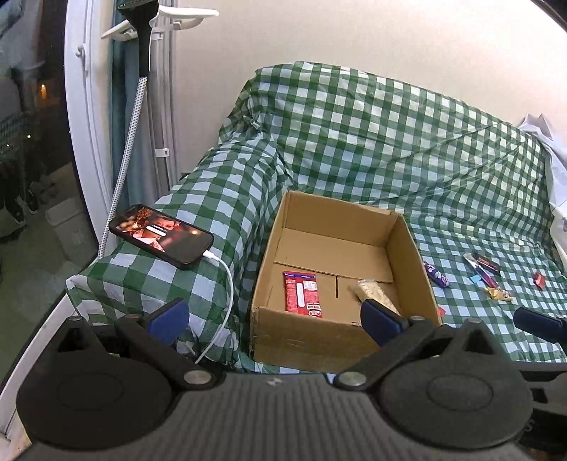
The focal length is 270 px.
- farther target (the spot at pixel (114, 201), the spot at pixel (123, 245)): the spot at pixel (114, 201)
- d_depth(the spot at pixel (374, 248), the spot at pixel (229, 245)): 201 mm
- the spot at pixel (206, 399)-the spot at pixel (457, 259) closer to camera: the spot at pixel (206, 399)
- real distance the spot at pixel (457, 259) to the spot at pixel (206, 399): 809 mm
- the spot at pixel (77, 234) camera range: 1010 mm
